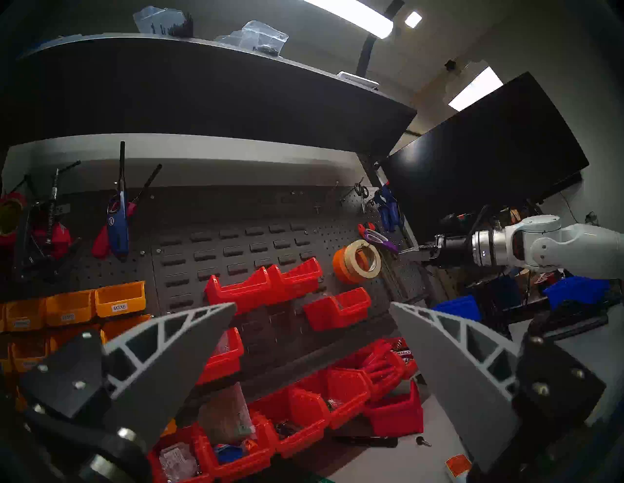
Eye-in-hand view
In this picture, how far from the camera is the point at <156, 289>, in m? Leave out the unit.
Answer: 0.500
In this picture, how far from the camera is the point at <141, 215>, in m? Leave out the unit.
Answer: 0.543
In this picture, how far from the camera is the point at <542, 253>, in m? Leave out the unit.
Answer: 0.333
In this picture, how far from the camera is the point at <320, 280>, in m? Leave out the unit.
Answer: 0.716
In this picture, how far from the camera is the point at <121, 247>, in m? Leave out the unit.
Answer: 0.402
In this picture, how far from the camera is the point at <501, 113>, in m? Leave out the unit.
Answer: 0.625
